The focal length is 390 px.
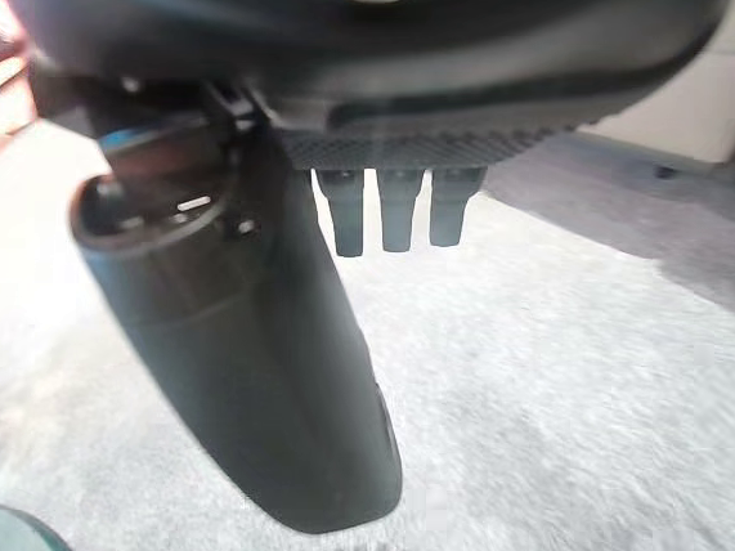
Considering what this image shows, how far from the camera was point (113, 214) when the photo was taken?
5.7cm

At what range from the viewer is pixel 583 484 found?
1.333ft

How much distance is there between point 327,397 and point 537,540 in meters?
0.45

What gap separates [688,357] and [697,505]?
153 mm

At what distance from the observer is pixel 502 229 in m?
0.65

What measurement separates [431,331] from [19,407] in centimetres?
86.9

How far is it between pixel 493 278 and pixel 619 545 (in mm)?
344

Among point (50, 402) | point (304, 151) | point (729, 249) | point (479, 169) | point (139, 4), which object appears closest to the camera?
point (139, 4)

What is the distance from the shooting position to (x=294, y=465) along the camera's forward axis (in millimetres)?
75

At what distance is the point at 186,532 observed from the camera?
1.715ft

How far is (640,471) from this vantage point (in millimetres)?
394

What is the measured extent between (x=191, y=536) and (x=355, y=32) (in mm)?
652

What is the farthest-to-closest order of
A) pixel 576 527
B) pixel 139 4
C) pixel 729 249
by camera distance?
pixel 729 249, pixel 576 527, pixel 139 4

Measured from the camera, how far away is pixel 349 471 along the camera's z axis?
3.21 inches

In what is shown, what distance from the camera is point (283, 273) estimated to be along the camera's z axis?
0.203 feet

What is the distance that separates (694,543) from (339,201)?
46.6 centimetres

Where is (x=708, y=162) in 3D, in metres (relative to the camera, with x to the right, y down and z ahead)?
(0.429, -0.141, 0.487)

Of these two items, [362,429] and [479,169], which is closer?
[362,429]

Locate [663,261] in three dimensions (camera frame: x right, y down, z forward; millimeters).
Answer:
(388, -17, 510)

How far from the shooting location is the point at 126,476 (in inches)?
23.66

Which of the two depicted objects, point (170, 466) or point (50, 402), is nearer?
point (170, 466)

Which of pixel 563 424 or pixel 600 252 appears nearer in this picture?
pixel 563 424

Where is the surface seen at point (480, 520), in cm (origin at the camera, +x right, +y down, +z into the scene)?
(12.4, 26.9, 42.4)
